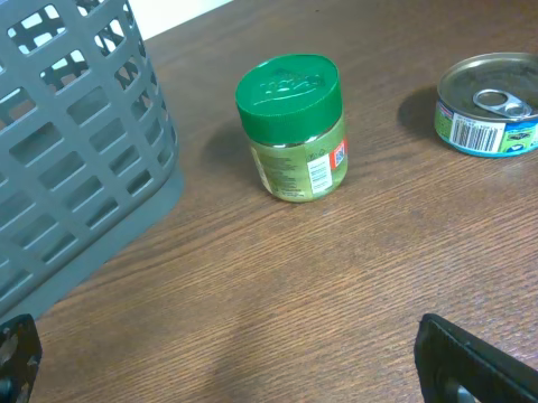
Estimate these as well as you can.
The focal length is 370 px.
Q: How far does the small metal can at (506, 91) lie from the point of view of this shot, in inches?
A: 9.5in
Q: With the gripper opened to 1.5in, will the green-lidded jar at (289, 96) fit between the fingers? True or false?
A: false
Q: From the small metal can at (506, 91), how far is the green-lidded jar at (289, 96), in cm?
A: 15.0cm
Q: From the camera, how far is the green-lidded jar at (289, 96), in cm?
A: 22.1cm
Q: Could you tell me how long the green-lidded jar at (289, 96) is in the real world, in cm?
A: 10.1cm
